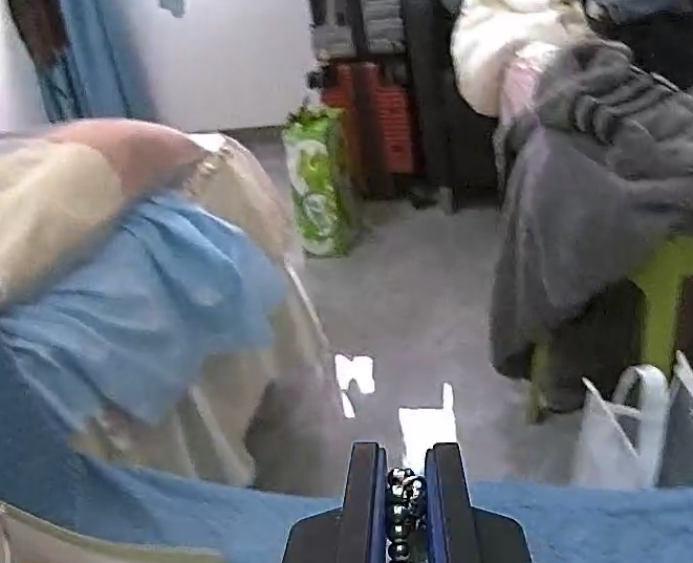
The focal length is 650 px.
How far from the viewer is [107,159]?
2.242 ft

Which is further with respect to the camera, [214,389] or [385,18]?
[385,18]

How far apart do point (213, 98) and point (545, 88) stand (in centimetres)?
183.6

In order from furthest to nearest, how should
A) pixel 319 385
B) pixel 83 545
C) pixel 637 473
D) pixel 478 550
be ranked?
pixel 319 385 → pixel 637 473 → pixel 83 545 → pixel 478 550

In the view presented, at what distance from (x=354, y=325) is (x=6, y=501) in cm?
99.9

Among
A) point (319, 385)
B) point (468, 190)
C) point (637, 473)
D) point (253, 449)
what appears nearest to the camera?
point (637, 473)

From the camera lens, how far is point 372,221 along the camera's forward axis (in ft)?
5.89

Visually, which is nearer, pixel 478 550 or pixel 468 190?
pixel 478 550

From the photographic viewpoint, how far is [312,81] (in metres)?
1.71

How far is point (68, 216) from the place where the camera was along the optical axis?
622 mm

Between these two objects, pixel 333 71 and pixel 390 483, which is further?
pixel 333 71

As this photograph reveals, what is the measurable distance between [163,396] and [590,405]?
50.8cm

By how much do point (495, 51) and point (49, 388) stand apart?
980mm

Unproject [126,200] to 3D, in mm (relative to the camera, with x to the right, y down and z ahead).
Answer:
(-250, -92, 698)

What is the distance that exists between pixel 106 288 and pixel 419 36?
1141mm

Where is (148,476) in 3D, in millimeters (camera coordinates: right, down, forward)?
(-186, 179, 559)

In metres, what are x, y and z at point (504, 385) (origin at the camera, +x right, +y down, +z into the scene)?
(0.294, 0.194, 1.166)

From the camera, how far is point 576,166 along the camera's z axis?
768 mm

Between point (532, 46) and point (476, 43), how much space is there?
21.8cm

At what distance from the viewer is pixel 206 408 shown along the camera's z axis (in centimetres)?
85.6

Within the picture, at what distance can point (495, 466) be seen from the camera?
3.338ft

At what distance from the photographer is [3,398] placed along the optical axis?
0.50 m

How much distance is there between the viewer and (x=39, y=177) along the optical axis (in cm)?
62.8
